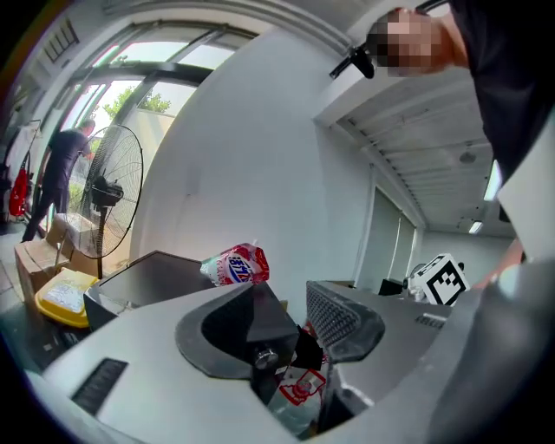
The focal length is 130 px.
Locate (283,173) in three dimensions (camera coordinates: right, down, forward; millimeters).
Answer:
(25, -426, 1112)

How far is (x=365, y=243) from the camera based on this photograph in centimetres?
160.6

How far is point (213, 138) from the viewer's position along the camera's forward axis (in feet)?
2.86

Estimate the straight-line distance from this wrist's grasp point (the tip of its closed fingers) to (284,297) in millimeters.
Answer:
1232

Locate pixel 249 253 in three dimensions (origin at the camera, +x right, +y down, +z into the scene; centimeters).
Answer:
(-12.8, 13.5, 52.3)

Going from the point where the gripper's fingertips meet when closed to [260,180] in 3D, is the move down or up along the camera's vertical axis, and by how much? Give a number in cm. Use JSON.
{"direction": "up", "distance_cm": 38.4}

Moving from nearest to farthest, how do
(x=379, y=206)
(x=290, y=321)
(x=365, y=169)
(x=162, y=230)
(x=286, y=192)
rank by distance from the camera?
(x=290, y=321) → (x=162, y=230) → (x=286, y=192) → (x=365, y=169) → (x=379, y=206)

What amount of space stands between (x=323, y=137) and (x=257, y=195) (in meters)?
1.05

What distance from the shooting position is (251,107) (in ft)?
3.16

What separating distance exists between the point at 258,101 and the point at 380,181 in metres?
2.30

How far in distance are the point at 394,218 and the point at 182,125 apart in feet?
12.63

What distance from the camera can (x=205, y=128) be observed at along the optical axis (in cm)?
83.8

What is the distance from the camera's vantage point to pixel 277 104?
1058 millimetres

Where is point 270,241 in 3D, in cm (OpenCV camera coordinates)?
(-7.8, 17.1, 108.3)

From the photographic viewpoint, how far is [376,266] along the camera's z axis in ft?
6.99

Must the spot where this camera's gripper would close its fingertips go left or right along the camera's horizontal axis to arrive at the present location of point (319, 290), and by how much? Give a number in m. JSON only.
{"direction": "right", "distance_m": 0.019}

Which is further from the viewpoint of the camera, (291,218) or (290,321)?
(291,218)

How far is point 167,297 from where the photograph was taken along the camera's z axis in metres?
0.28

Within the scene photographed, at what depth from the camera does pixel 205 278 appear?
0.48 metres

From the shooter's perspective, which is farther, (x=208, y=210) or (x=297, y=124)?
(x=297, y=124)

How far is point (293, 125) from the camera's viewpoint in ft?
3.74

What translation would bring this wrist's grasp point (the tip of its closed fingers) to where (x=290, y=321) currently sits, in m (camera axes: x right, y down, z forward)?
(0.023, 0.268, 0.248)

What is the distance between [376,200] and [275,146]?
208.8 centimetres

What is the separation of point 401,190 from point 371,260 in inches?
59.71

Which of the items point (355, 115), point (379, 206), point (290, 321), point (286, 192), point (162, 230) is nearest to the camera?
point (290, 321)

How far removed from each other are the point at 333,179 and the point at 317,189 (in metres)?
0.28

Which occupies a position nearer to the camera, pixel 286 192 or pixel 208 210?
pixel 208 210
